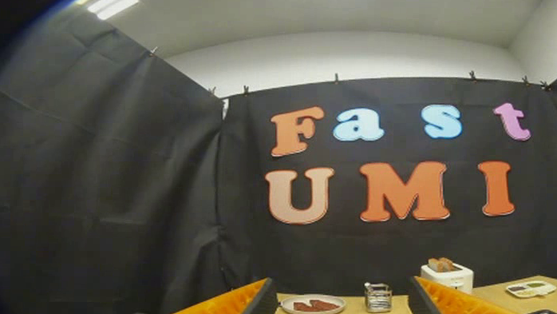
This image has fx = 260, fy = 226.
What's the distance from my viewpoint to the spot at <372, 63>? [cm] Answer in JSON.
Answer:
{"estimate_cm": 161.6}
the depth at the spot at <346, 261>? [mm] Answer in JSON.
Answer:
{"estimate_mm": 980}
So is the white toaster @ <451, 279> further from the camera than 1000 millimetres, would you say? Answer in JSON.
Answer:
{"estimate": false}
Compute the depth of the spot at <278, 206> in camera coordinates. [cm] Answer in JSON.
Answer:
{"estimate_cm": 118.5}
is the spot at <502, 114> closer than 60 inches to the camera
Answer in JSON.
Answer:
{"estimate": true}
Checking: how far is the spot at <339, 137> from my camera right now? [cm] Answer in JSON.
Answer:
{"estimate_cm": 117.8}
